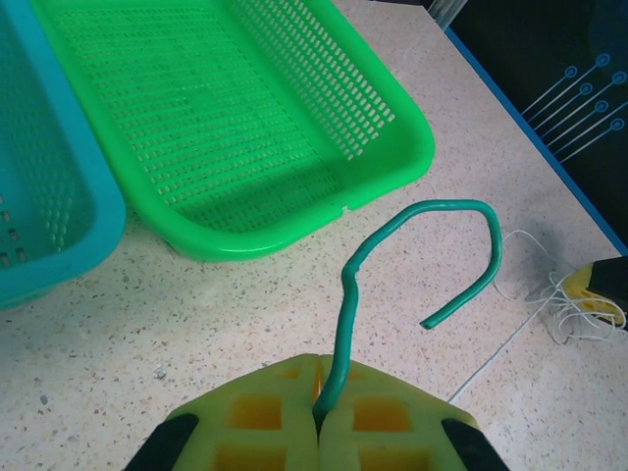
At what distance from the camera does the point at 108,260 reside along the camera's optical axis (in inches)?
10.72

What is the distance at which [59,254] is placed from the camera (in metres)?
0.16

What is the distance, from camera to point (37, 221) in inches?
10.06

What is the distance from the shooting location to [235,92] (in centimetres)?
39.7

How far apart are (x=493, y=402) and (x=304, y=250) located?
0.22 metres

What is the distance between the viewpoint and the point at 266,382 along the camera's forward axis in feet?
0.25

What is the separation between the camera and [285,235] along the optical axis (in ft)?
0.74

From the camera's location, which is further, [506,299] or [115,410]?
[506,299]

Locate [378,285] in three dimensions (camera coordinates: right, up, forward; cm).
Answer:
(6.0, -4.7, 35.9)

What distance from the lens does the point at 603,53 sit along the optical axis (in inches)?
22.46

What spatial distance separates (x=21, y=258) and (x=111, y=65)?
0.20m

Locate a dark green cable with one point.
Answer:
(379,235)

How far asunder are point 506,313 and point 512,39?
1.695 feet

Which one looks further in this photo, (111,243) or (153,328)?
(153,328)

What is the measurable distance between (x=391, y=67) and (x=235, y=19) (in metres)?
0.24

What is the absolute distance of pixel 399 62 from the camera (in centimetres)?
57.9

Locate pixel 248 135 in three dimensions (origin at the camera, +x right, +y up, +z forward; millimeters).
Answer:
(-64, 98, 376)

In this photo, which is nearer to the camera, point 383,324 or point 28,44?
point 28,44
